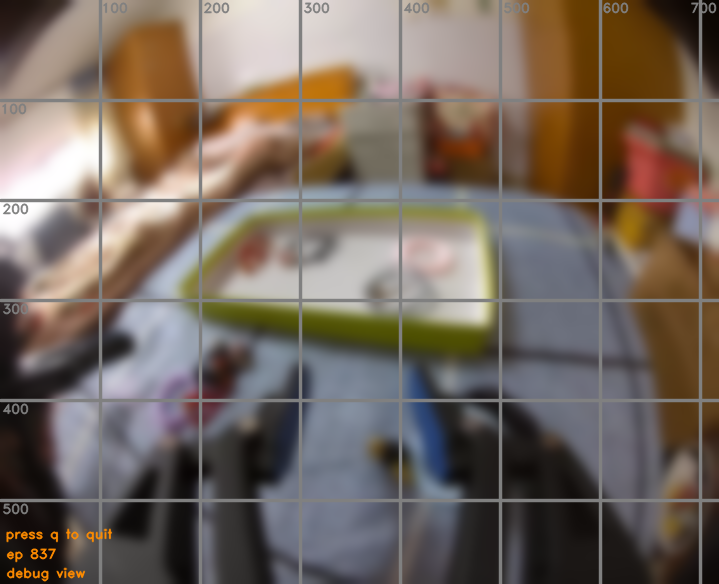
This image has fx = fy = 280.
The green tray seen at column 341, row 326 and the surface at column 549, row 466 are 6.1 inches apart.
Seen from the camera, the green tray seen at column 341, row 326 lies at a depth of 7.4 inches.
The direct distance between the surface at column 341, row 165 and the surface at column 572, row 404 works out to 54.4 inches.
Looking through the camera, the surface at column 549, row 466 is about 2.0 inches away.
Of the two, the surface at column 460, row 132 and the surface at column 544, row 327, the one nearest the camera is the surface at column 544, row 327.
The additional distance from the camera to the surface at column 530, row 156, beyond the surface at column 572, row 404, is 41.8 inches.
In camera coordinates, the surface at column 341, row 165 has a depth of 50.1 inches.
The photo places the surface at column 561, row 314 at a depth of 7.2 inches.
